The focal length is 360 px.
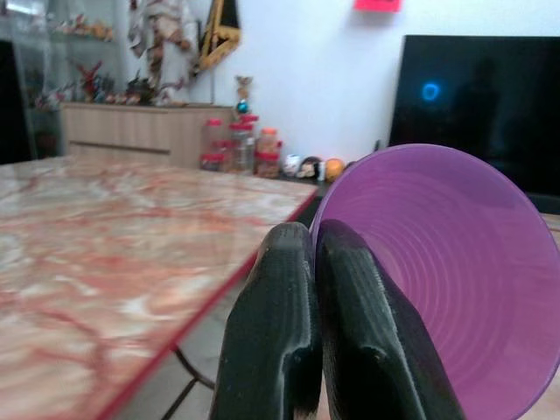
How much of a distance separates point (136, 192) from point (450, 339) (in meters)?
0.84

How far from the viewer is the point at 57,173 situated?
0.96m

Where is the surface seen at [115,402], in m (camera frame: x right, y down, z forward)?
(-0.128, 0.148, 0.275)

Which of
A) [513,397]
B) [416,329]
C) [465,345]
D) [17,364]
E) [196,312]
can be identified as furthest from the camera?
[196,312]

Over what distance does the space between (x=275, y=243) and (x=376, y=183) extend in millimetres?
59

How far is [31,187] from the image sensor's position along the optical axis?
2.739 ft

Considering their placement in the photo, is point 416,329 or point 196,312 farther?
point 196,312

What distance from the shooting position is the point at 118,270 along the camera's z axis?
46.6 centimetres

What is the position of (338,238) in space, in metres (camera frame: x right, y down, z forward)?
(0.013, 0.006, 0.082)

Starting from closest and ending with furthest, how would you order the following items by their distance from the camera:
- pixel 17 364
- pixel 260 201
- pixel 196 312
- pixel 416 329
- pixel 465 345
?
pixel 416 329
pixel 465 345
pixel 17 364
pixel 196 312
pixel 260 201

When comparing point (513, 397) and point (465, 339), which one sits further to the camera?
point (465, 339)

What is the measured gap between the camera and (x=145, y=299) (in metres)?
0.41

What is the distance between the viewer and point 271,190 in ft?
3.12

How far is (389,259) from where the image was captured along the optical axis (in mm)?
148

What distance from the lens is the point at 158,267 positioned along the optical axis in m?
0.48

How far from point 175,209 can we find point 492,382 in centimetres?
69.5

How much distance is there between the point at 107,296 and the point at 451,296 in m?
0.39

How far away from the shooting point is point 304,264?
72 mm

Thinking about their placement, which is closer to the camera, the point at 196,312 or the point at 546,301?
the point at 546,301

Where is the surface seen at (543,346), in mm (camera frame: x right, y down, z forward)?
(72, 37, 97)

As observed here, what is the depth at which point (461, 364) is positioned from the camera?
4.45 inches

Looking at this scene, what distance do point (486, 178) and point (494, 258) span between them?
0.03 meters
